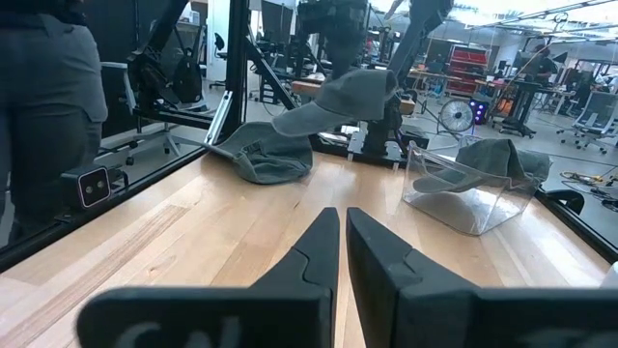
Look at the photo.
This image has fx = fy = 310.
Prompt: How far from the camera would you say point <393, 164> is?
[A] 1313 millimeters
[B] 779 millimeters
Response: B

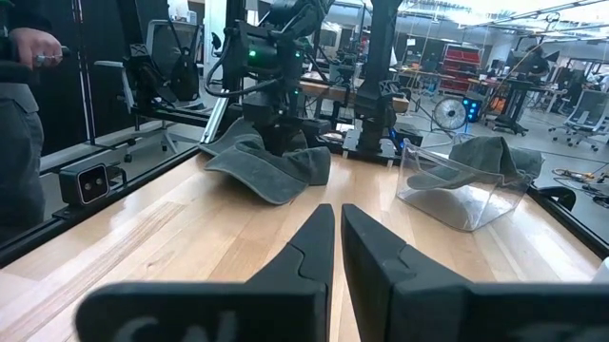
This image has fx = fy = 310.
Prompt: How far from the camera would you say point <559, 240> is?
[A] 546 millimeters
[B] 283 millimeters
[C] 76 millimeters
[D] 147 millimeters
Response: A

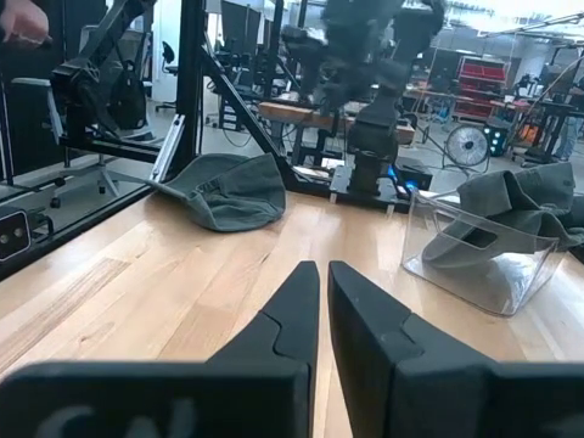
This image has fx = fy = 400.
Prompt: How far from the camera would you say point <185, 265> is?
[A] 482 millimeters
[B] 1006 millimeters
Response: A

